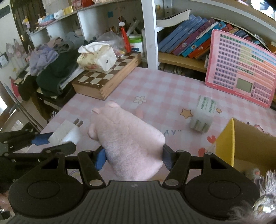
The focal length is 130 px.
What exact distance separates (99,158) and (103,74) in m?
0.373

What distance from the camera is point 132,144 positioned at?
11.3 cm

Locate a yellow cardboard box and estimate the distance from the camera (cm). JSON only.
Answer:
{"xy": [224, 143], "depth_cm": 17.2}

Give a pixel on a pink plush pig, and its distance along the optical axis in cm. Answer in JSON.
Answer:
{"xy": [127, 139], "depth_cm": 11.4}

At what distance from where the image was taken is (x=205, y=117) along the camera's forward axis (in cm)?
23.7

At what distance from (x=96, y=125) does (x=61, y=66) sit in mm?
473

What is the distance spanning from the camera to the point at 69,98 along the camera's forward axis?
446 millimetres

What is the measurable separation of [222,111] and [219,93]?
0.085 meters

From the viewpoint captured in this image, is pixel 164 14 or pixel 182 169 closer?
pixel 182 169

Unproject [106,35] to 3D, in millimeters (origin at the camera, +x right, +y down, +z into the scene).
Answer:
(-128, -379, 520)

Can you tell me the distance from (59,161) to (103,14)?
2.917ft

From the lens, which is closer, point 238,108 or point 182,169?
point 182,169

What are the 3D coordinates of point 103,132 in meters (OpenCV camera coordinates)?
(-0.028, 0.017, 0.119)

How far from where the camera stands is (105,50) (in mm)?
399

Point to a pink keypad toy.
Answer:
(241, 75)

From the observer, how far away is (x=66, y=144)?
165 millimetres

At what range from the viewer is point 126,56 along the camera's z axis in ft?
1.669

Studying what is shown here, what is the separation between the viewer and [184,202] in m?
0.042

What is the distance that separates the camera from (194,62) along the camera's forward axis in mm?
446
